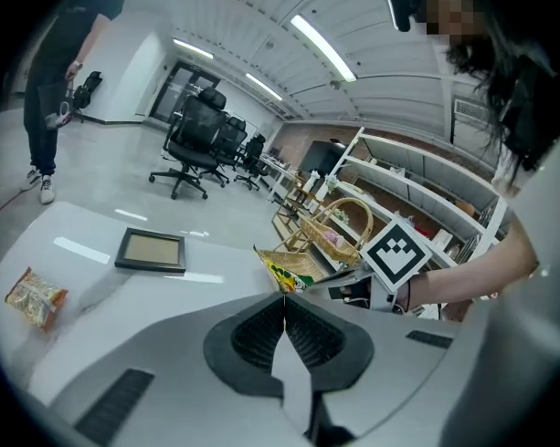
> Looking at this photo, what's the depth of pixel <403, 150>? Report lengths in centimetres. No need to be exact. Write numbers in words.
one hundred twenty-five centimetres
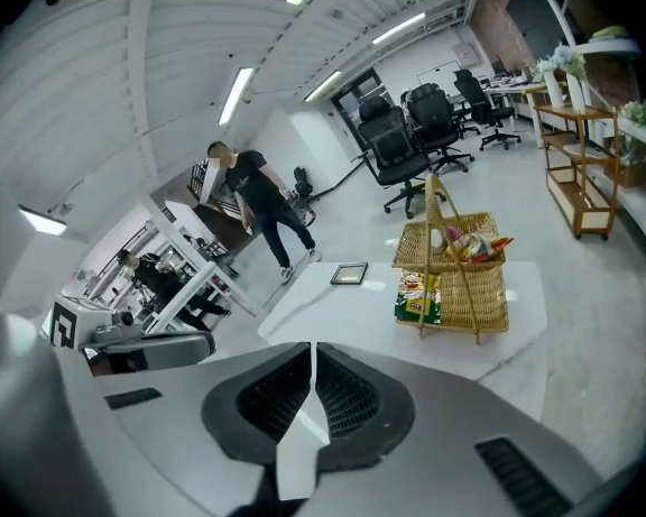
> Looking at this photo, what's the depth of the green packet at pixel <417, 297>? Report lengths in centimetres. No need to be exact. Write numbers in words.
forty-two centimetres
